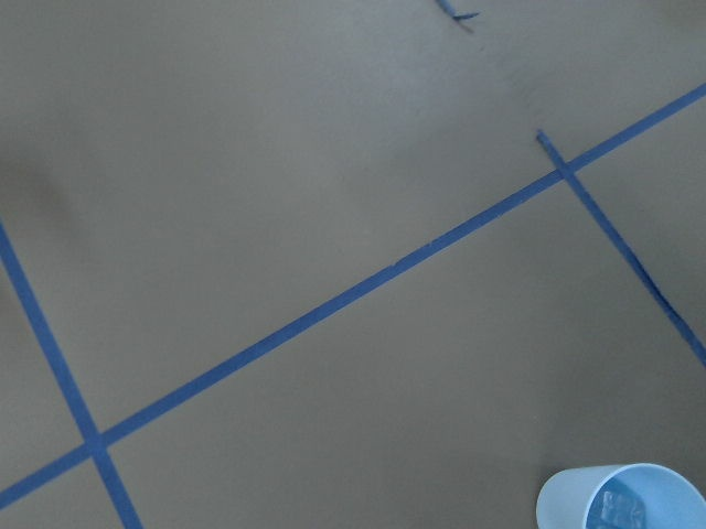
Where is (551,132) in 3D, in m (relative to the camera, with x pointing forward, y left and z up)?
(0.430, -0.165, 0.113)

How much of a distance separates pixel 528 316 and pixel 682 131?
0.23m

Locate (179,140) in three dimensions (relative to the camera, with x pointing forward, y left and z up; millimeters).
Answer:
(398, 135, 99)

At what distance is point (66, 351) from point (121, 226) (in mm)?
94

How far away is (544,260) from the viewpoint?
0.40 metres

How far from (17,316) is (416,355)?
0.913ft

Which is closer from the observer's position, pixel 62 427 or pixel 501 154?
pixel 62 427

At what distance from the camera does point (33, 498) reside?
0.32m

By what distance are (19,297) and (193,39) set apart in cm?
24.2

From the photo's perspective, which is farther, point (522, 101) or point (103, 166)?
point (522, 101)

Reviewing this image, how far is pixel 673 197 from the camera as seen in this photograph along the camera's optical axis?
42.3cm

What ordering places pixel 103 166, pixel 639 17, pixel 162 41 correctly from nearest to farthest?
pixel 103 166 < pixel 162 41 < pixel 639 17

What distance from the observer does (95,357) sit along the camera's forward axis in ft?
1.14

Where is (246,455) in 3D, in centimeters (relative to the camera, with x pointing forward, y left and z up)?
(34.1, 7.1, -12.5)

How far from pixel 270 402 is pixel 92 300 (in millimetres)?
145

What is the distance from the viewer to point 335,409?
35.4 cm

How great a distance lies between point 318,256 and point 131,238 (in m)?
0.14

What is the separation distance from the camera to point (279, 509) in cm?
33.4

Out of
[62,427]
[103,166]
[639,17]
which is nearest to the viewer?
[62,427]

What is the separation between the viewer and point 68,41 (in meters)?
0.41

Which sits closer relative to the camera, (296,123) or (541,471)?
(541,471)

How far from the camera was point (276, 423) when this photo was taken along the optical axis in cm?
34.8

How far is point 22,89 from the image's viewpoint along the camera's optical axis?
0.40 metres
